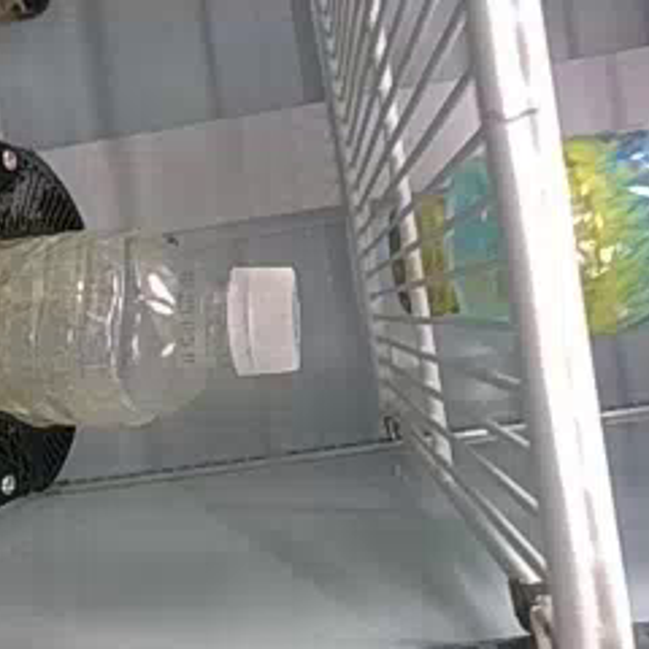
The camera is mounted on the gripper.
**How wide is the white cap at <260, 287>, for grasping purposes? Tell me briefly.**
About 2 cm.

**what depth is the white cap at <260, 287> at
Answer in a sentence.**
The depth is 16 cm.

**camera to the bottle at <74, 328> distance pls
Tell me briefly.**
Roughly 14 cm.

**Distance, the bottle at <74, 328> to the white cap at <260, 287>? Tell me briefly.**
Estimated: 5 cm.

